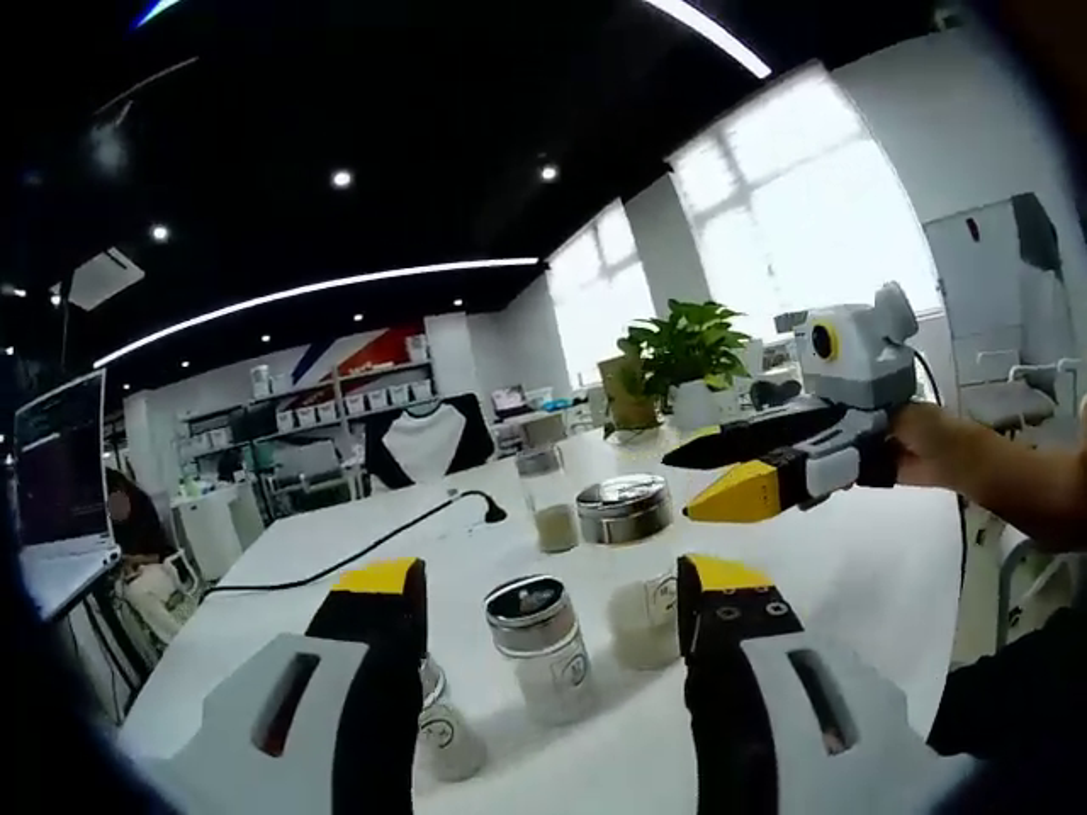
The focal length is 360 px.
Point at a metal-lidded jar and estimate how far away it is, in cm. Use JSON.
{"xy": [624, 506], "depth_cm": 17.3}
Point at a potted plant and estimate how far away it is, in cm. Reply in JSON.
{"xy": [683, 354], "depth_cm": 92.9}
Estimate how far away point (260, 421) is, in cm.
268.8
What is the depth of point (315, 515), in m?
0.82
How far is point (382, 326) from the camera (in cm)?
497.2
